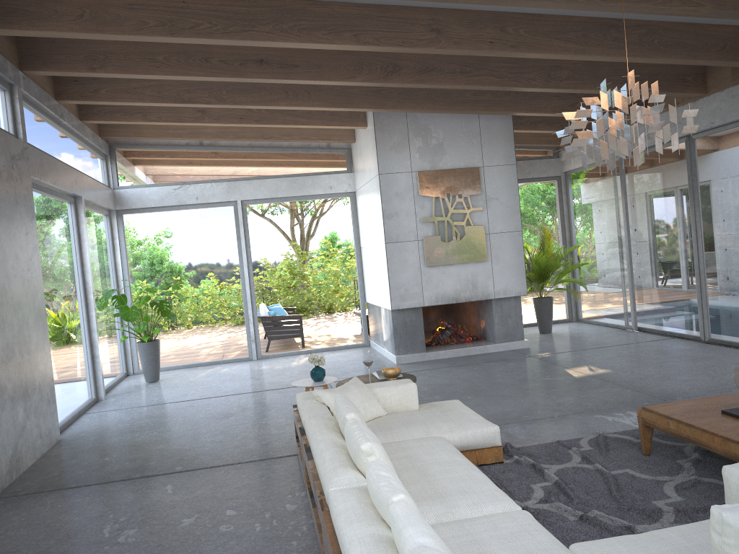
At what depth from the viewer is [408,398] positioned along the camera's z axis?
515cm

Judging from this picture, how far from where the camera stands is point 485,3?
16.3 feet

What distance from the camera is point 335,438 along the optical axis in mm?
3717

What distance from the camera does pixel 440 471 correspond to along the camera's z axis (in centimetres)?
360

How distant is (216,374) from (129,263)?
8.09ft

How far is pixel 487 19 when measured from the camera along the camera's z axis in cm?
608

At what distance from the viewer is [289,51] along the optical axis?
6.91 m

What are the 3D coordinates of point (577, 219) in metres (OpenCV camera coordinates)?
(3.70, -1.02, 11.38)

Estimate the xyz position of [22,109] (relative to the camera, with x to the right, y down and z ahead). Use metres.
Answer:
(-3.45, -1.67, 6.36)

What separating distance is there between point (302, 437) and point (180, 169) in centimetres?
742

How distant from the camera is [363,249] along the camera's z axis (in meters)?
10.8

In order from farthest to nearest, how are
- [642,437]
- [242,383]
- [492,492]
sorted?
[242,383] → [642,437] → [492,492]

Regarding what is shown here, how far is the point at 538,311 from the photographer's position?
1057 cm

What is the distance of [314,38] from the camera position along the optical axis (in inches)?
228

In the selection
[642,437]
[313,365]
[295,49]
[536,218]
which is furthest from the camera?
[536,218]

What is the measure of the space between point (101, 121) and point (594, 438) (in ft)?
24.3

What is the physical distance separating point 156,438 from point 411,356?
3936 millimetres

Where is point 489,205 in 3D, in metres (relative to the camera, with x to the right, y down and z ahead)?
(1.73, -1.03, 9.22)

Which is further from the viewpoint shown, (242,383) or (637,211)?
(637,211)

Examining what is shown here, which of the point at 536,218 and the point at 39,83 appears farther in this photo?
the point at 536,218

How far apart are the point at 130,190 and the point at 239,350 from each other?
316cm

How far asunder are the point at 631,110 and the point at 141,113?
7092 millimetres

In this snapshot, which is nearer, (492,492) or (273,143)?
(492,492)
